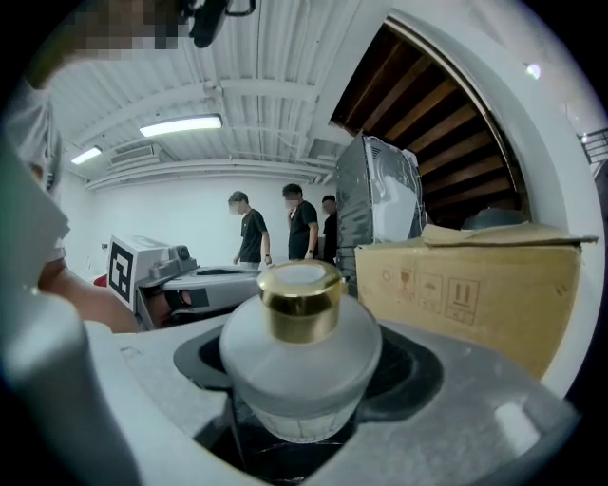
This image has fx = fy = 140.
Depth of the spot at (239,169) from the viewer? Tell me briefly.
The z-distance from the camera to the spot at (239,169) is 2.360 m.
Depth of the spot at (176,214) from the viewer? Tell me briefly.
The z-distance from the camera to the spot at (176,214) is 2.264 m.
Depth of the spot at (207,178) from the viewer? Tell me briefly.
The z-distance from the camera to the spot at (207,178) is 2.475 m.
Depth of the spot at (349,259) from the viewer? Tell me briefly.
The z-distance from the camera to the spot at (349,259) is 1.093 m.
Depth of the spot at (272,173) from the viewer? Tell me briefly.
The z-distance from the camera to the spot at (272,173) is 2.673 m.
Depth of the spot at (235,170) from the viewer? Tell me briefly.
The z-distance from the camera to the spot at (235,170) is 2.502 m.
